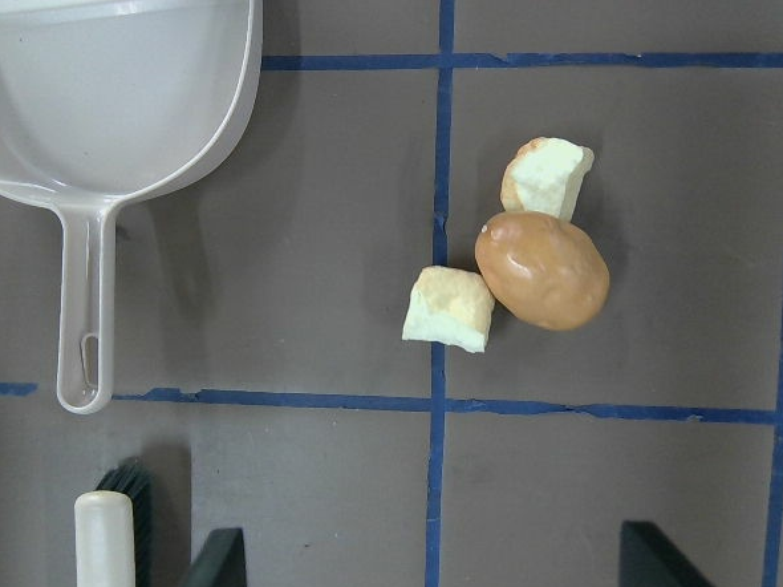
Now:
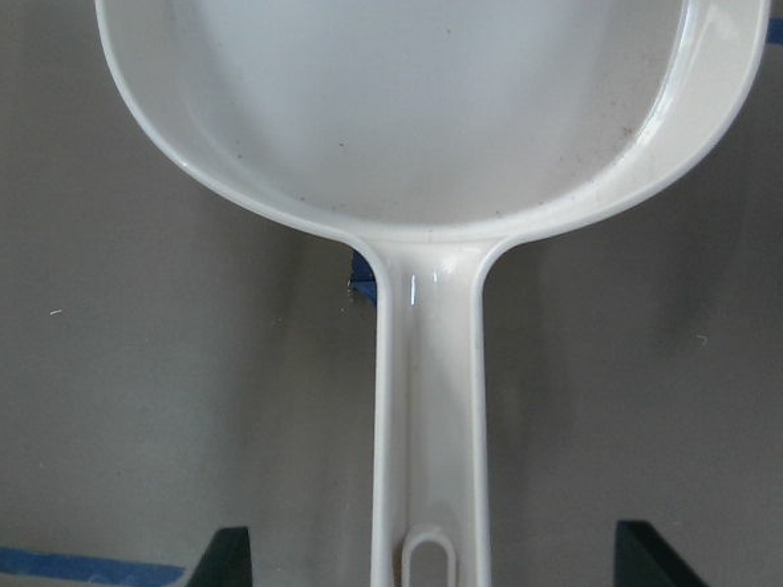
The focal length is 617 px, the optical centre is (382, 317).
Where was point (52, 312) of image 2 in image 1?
out of view
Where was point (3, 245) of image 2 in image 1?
out of view
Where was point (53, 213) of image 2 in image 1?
out of view
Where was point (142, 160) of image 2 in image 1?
out of view
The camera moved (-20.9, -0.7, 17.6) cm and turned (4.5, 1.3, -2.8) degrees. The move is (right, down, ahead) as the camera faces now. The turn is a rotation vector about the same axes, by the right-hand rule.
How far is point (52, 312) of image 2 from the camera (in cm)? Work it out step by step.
Same point in image 1: out of view, so can't triangulate
Depth: about 23.9 cm
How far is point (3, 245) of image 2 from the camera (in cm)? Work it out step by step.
Same point in image 1: out of view, so can't triangulate
Depth: about 23.9 cm
